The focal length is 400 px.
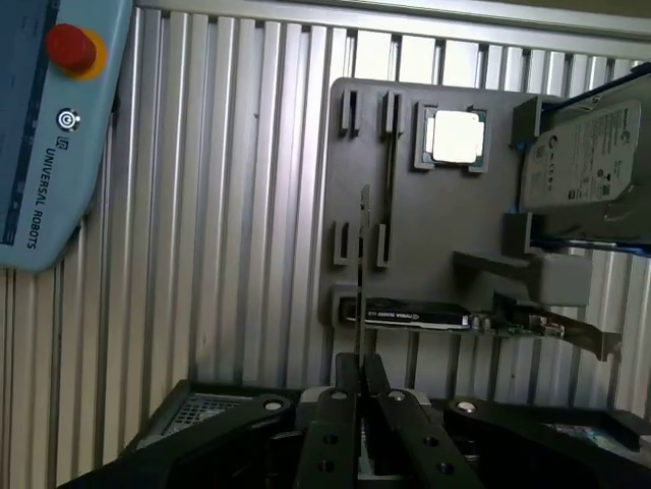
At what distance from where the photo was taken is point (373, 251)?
34.8cm

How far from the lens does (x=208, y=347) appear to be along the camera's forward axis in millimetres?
354

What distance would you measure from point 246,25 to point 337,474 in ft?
1.189

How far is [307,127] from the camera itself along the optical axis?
0.350m

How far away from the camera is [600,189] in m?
0.258

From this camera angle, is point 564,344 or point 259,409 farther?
point 564,344

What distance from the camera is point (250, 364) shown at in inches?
14.08

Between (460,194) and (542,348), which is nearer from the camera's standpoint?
(460,194)

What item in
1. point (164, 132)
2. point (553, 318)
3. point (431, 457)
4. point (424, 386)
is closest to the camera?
point (431, 457)

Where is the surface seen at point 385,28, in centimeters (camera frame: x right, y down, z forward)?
(5.3, -19.4, 34.8)

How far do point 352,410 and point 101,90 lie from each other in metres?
0.307

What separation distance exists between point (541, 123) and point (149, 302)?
36.4cm

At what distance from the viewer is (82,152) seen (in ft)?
0.984

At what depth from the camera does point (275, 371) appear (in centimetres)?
35.9

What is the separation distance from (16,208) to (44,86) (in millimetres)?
95

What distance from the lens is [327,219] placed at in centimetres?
35.2

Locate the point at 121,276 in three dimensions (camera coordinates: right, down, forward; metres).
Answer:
(-0.176, 0.024, 0.346)

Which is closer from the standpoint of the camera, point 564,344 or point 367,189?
point 367,189

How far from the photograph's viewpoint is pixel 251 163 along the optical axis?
351mm

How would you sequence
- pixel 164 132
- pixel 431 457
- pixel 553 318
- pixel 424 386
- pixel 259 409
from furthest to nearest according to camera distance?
pixel 424 386, pixel 164 132, pixel 553 318, pixel 259 409, pixel 431 457

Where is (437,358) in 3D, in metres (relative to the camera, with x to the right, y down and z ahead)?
(0.105, 0.101, 0.371)

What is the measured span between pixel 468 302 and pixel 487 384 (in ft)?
0.280

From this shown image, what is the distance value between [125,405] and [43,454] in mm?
85
